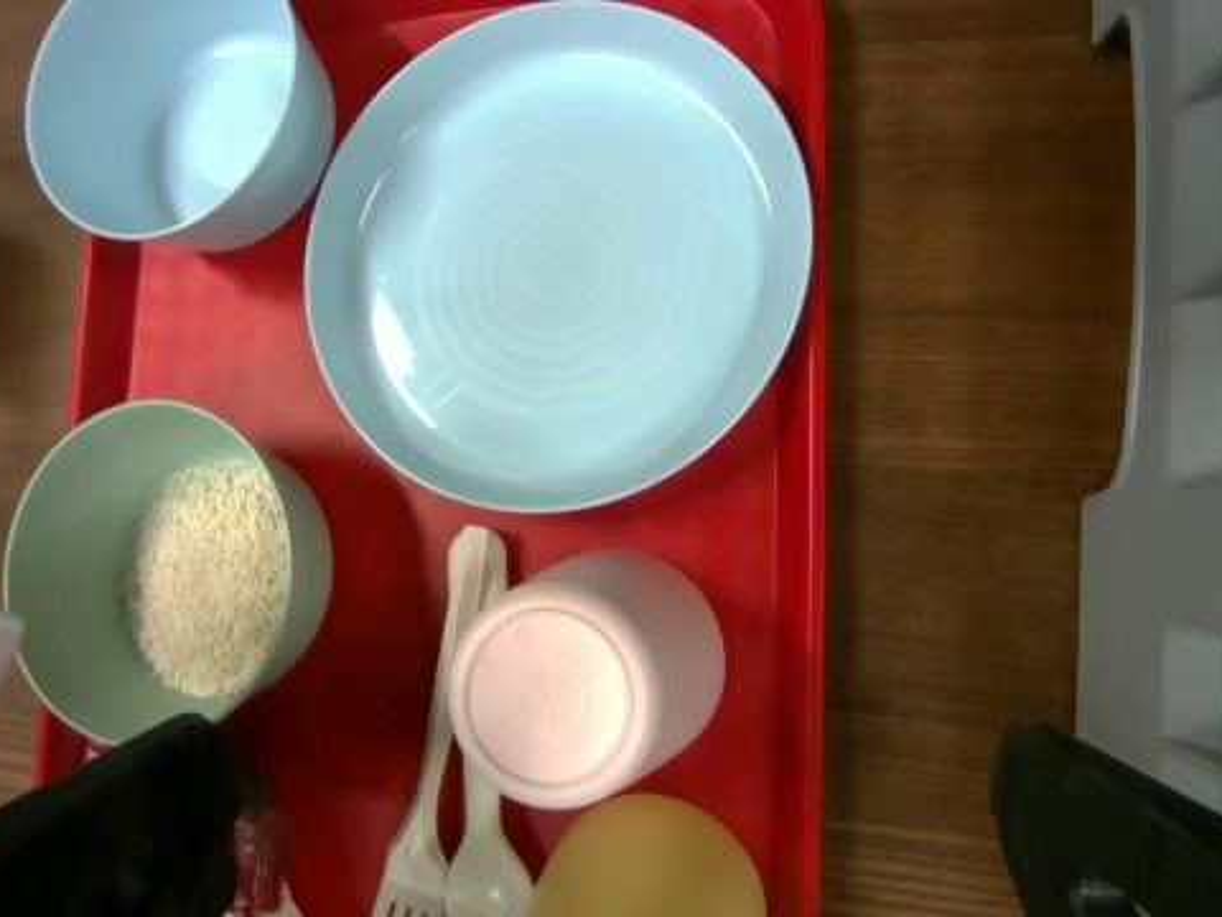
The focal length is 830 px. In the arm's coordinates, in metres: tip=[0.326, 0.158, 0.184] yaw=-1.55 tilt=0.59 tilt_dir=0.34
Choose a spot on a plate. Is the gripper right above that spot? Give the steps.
Plate: pixel (561, 227)
Where the gripper would land: (730, 629)
Error right in the picture ≈ -0.061 m
Error up in the picture ≈ 0.146 m
Picture right, in the arm's axes = (cos(yaw), sin(yaw)) = (cos(-1.55), sin(-1.55)) = (0.021, -1.000)
Picture up, in the arm's axes = (-sin(yaw), cos(yaw)) = (1.000, 0.021)
Move = error right · picture right + error up · picture up = -0.061 · (0.021, -1.000) + 0.146 · (1.000, 0.021) = (0.145, 0.064) m
Goal = tip + move = (0.326, 0.158) + (0.145, 0.064) = (0.471, 0.222) m
Distance to move = √(0.145² + 0.064²) = 0.158 m
Lined up (within 0.02 m)? 0.158 ≥ 0.02, so no
